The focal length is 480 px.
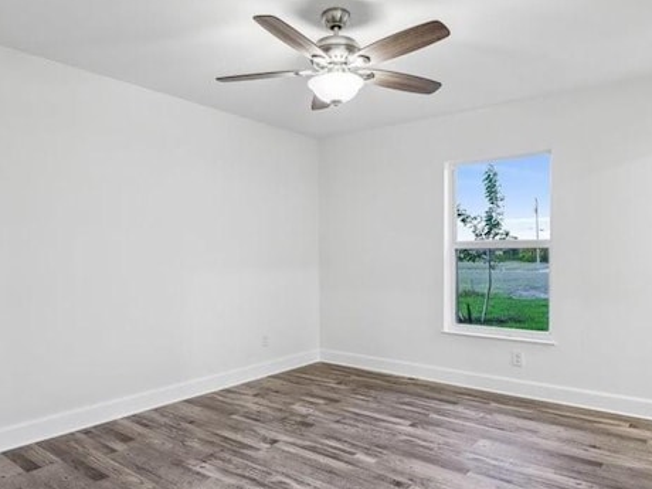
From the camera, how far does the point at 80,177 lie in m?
3.32

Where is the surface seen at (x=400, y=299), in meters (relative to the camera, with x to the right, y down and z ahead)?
(0.73, 0.55, 4.76)

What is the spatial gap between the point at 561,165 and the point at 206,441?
3355mm

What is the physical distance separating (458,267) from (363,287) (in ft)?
3.27

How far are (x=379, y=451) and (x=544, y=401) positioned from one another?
1.74m

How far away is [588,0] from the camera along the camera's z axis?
8.17 ft

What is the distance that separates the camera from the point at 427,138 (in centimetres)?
459

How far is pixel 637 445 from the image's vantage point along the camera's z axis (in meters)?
3.00

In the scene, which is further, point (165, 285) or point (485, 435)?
point (165, 285)

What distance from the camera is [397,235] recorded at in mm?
4788

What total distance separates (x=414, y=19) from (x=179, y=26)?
1.29 m

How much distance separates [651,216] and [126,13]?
3650mm

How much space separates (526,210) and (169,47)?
308cm

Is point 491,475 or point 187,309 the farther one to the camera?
point 187,309

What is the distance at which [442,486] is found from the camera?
2464mm

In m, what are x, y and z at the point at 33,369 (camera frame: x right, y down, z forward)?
(-1.88, 0.80, 3.03)

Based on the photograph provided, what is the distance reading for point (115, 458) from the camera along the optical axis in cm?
277

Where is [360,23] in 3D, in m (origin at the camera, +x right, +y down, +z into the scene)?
(0.19, -1.21, 2.69)

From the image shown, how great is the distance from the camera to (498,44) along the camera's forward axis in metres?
2.99

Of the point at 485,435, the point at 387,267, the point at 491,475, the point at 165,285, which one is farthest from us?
the point at 387,267

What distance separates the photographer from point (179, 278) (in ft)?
12.9

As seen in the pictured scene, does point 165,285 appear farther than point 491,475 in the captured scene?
Yes

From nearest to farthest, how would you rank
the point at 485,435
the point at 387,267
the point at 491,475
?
1. the point at 491,475
2. the point at 485,435
3. the point at 387,267
